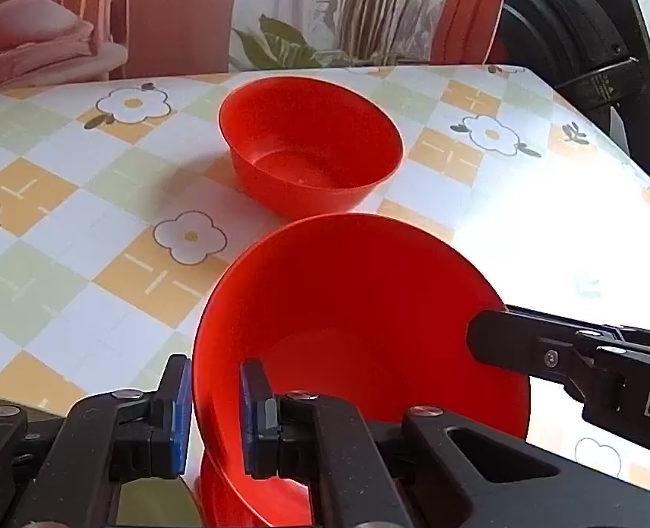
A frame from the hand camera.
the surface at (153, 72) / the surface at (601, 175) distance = 0.468 m
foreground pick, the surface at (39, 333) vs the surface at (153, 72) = The surface at (39, 333)
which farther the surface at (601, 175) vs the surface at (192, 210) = The surface at (601, 175)
